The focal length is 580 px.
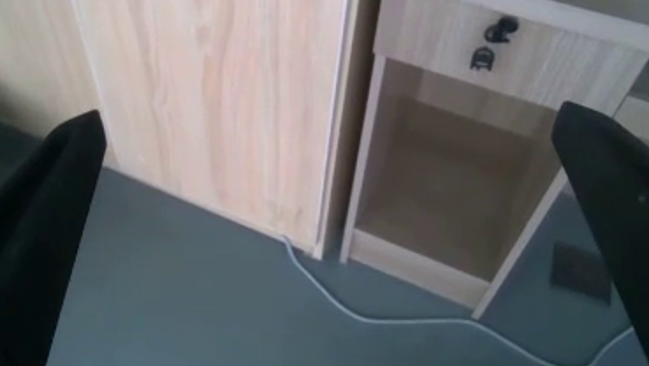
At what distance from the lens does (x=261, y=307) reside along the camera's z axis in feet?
3.487

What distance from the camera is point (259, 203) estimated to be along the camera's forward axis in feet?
3.353

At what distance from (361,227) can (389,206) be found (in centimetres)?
6.9

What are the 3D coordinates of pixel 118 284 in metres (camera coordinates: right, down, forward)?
(-0.374, 0.185, 1.055)

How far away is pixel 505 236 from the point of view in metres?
1.016

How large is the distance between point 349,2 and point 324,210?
15.71 inches

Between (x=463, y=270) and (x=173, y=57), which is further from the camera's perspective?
(x=463, y=270)

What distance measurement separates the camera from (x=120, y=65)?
88.4 centimetres

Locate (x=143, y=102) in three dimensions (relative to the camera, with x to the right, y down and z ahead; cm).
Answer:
(-29.4, -13.1, 93.2)

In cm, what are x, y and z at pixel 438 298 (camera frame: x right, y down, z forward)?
(21.1, 21.0, 111.1)

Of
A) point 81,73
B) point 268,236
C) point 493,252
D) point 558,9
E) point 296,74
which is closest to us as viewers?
point 558,9

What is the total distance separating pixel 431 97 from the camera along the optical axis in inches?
46.06

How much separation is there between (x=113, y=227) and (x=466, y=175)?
0.683m

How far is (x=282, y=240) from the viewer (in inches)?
44.37

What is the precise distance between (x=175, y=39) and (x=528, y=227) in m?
0.570

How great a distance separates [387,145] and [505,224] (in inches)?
9.59

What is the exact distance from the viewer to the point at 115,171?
1185mm

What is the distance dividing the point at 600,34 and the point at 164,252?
813 millimetres

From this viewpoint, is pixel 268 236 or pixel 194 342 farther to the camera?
pixel 268 236

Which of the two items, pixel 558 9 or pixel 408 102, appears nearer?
pixel 558 9

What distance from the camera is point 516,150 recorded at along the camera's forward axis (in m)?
1.154

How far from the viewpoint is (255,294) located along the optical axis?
1074 millimetres

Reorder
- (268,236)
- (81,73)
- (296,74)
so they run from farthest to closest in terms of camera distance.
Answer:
(268,236) > (81,73) > (296,74)
